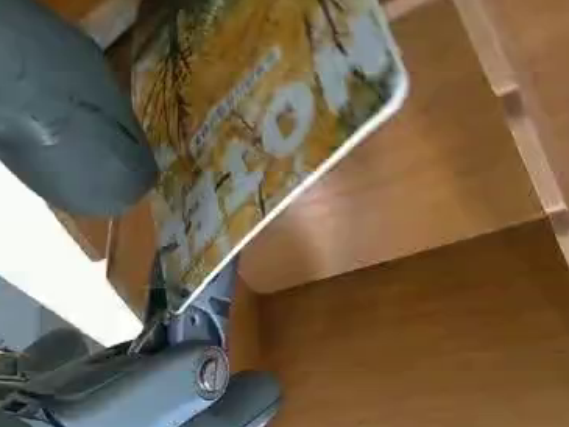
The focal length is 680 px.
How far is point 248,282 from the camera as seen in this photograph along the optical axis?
252mm

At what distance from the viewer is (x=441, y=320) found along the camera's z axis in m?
0.23

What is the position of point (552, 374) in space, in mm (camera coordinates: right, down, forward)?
(73, 46, 207)

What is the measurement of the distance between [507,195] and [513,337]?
43 millimetres

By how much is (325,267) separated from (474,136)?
70mm

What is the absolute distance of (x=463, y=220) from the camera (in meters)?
0.23

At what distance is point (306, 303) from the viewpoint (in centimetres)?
24.8

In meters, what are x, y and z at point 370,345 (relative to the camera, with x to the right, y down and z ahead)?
(0.027, 0.043, 0.231)

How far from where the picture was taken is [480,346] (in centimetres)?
21.8

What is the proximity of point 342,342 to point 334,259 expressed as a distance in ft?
0.09

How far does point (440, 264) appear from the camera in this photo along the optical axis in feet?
0.78

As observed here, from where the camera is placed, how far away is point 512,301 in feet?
0.73

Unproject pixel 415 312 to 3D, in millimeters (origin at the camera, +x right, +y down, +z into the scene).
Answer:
(41, 32, 231)

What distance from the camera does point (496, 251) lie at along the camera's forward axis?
0.757ft

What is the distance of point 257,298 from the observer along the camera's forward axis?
10.08 inches

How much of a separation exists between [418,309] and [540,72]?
0.08m

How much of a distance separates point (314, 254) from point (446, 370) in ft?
0.18
